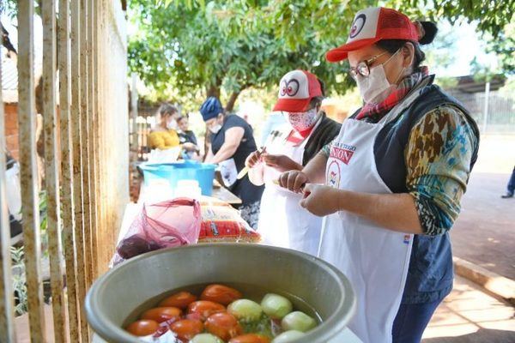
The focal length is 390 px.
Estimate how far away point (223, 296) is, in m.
1.059
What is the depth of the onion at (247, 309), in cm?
98.8
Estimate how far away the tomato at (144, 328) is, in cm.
89.1
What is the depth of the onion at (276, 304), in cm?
101.6
